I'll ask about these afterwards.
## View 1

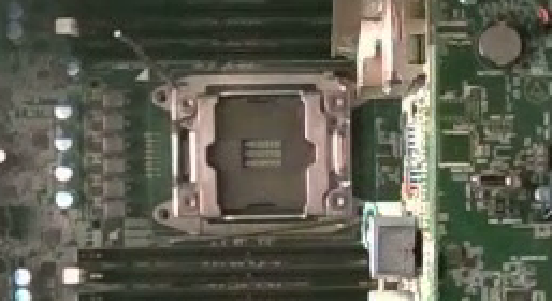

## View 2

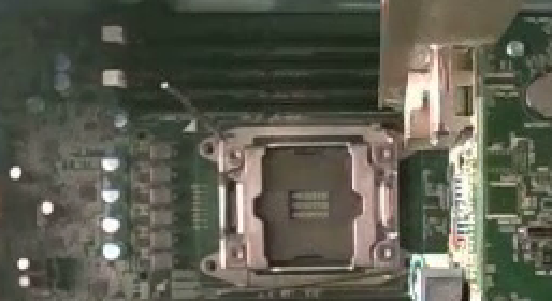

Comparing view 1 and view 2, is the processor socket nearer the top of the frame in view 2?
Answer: No
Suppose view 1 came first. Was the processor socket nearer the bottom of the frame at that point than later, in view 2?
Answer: No
